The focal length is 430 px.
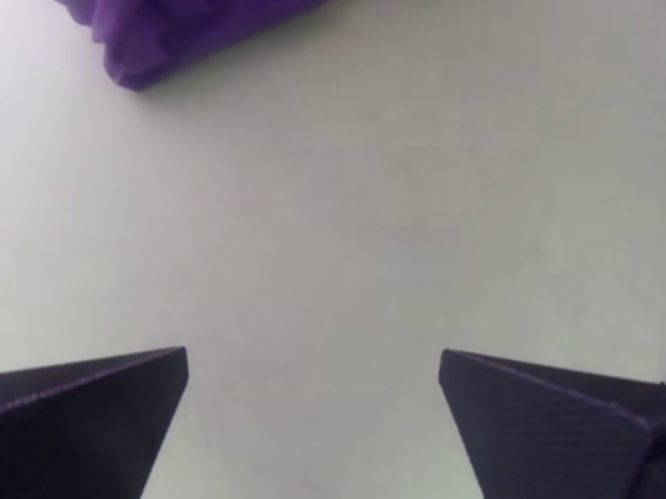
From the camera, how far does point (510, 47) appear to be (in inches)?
9.93

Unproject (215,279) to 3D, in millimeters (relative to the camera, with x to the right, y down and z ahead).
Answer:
(-63, 16, 223)

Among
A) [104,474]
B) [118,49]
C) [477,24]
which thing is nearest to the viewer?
[104,474]

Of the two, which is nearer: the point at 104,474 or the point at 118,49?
the point at 104,474

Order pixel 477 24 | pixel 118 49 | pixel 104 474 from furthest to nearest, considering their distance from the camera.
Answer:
pixel 477 24
pixel 118 49
pixel 104 474

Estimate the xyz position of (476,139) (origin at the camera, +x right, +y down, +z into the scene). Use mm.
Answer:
(87, -66, 242)

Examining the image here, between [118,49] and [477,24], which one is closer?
[118,49]

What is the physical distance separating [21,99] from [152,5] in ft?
0.412

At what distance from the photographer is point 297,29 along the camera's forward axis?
9.57 inches

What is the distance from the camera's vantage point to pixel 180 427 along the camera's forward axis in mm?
212

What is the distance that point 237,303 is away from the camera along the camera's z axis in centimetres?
22.2

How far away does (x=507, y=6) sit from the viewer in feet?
0.842

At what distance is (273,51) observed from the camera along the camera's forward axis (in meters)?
0.240

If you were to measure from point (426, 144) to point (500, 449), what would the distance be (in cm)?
19.0

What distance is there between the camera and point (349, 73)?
0.792ft

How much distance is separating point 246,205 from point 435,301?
4.54 inches

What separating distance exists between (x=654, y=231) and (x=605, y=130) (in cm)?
8.0

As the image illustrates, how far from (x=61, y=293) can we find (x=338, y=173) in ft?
0.582

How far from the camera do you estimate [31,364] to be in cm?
20.9

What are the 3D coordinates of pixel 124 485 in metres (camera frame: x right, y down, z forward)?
(-0.042, 0.048, 0.070)

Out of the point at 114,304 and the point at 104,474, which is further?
the point at 114,304

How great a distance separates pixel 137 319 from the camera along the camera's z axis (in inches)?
8.57

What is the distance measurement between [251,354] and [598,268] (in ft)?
0.720
